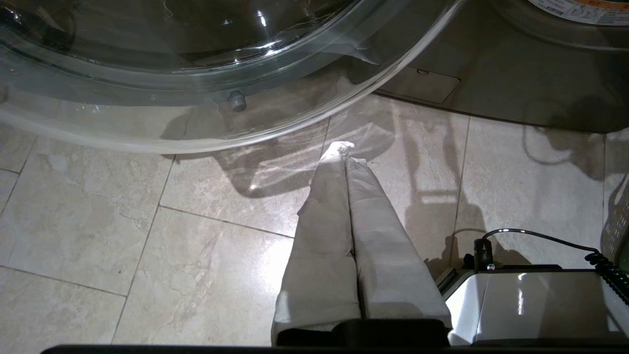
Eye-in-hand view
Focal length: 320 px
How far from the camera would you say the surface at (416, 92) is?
731 millimetres
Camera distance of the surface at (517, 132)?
778 millimetres
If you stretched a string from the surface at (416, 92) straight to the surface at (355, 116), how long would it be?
150 millimetres
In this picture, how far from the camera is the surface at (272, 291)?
689 millimetres
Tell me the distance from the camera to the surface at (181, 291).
683 millimetres
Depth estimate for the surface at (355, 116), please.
778 millimetres
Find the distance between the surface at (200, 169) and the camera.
743 millimetres
